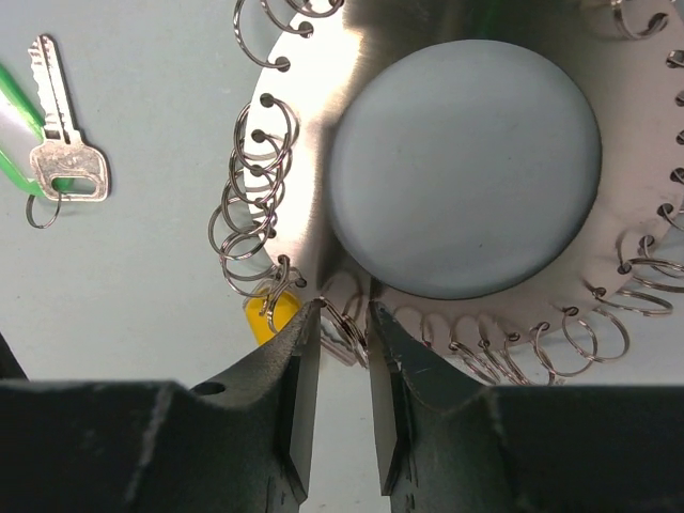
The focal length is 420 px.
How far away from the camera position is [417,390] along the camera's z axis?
7.0 cm

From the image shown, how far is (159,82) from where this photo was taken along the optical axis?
0.431 feet

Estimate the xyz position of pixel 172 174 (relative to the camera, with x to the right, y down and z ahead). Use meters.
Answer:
(-0.061, -0.030, 0.146)

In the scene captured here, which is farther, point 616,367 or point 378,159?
point 616,367

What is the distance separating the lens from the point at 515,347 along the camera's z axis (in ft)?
0.558

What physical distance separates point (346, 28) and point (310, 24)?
0.011 metres

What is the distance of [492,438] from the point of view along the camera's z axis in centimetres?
3.2

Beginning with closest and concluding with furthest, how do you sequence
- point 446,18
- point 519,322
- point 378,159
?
point 446,18
point 378,159
point 519,322

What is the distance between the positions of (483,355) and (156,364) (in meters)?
0.147

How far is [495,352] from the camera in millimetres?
171

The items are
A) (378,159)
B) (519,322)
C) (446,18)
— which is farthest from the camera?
(519,322)

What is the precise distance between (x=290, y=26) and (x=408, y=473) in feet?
0.386

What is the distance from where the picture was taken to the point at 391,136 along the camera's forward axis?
5.24 inches

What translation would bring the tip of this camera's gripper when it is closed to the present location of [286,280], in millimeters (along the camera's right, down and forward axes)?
(-22, -8, 12)

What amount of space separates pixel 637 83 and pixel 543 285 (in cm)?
7.1

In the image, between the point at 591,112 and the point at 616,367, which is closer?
the point at 591,112

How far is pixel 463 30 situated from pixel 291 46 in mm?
50

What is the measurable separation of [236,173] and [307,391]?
3.30 inches

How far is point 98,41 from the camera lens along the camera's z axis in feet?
0.416

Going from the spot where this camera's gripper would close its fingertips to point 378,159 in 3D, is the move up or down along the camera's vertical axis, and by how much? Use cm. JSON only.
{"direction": "up", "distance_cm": 4.9}

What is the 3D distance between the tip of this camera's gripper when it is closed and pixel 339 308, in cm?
1.8

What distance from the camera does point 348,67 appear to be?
0.407ft

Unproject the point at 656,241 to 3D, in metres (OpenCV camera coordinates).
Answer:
(0.107, -0.006, 0.142)

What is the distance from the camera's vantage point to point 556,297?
15.7 centimetres

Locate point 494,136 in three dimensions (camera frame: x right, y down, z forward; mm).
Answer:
(46, -38, 131)

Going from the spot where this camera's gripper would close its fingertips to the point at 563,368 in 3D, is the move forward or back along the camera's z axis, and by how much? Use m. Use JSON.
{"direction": "forward", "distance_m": 0.023}
